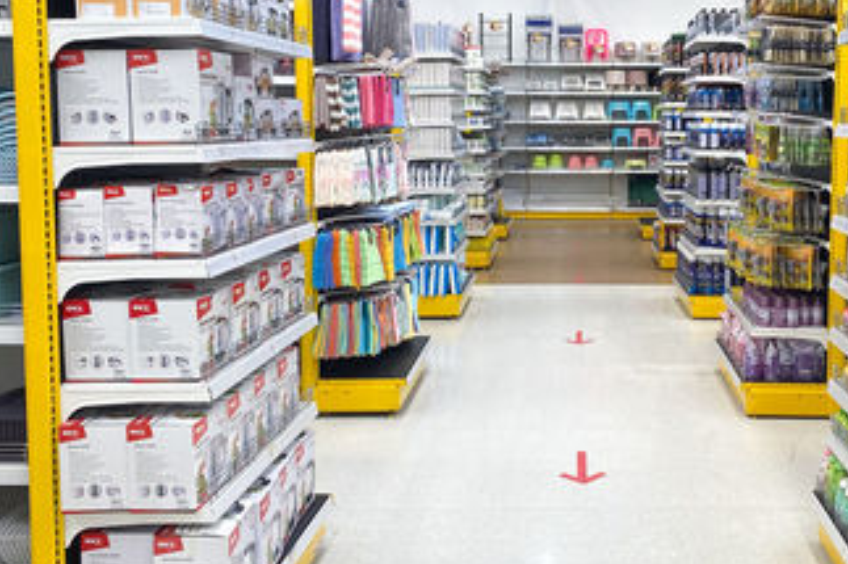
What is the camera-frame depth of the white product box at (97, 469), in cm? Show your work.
Opposite edges: (93, 415), (93, 510)
Physical span parallel to the image plane ≈ 25.1 cm
Span in the image = 510 - 415 = 95 px
Focal length ≈ 1110 px
Distance from the camera = focal length × physical span / span in the image = 1110 × 25.1 / 95 = 293.3 cm
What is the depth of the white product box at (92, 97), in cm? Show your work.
Opposite edges: (93, 49), (93, 144)
Physical span parallel to the image plane ≈ 24.9 cm
Span in the image = 144 - 49 = 95 px
Distance from the camera = focal length × physical span / span in the image = 1110 × 24.9 / 95 = 290.9 cm
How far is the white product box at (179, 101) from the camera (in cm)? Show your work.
Opposite edges: (128, 96), (231, 96)
Physical span parallel to the image plane ≈ 26.9 cm
Span in the image = 231 - 128 = 103 px
Distance from the camera = focal length × physical span / span in the image = 1110 × 26.9 / 103 = 289.9 cm
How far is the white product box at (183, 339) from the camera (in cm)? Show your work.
Opposite edges: (129, 333), (227, 333)
Physical span parallel to the image plane ≈ 26.1 cm
Span in the image = 227 - 129 = 98 px
Distance from the camera = focal length × physical span / span in the image = 1110 × 26.1 / 98 = 295.6 cm
